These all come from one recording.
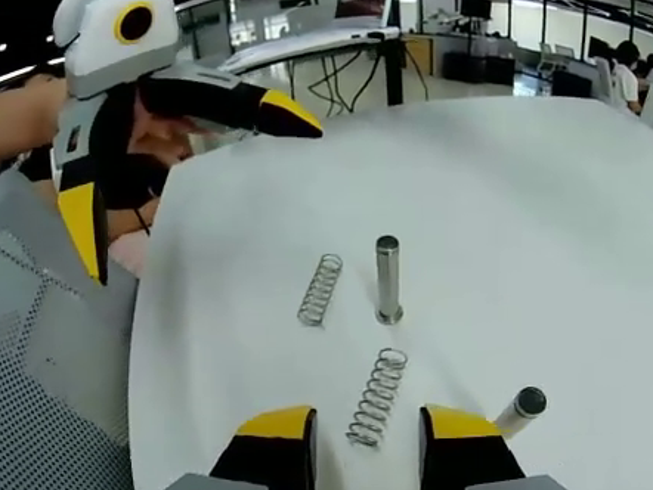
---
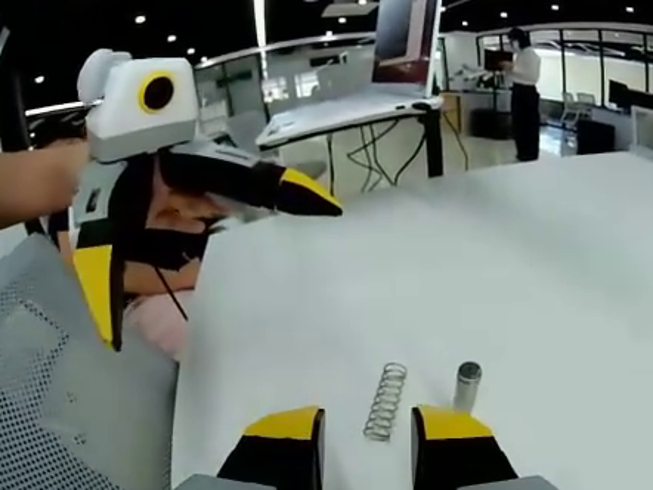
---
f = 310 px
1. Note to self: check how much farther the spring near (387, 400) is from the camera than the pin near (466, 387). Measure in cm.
5.5 centimetres
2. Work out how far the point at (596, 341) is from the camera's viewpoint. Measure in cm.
16.5 centimetres
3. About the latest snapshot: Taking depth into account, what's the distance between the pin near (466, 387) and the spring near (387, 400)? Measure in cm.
6.9 centimetres
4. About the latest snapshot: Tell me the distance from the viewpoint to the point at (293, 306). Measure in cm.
29.1 centimetres
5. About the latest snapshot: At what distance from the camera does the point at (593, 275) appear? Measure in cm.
22.9 centimetres
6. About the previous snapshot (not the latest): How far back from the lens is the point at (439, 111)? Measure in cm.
50.1 centimetres
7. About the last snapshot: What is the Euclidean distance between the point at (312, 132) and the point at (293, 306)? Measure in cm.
23.5 centimetres
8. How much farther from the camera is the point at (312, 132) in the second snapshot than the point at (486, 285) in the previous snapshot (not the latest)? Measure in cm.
20.8 centimetres
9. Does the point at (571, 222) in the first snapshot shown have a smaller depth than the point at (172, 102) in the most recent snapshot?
No
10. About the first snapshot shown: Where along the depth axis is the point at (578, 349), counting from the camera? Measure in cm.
13.8 centimetres
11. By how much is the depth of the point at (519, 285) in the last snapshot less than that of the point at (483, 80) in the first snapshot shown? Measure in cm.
359.8 centimetres
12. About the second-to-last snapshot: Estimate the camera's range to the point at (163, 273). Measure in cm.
25.9 centimetres
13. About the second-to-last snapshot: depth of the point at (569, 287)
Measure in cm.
17.5 centimetres
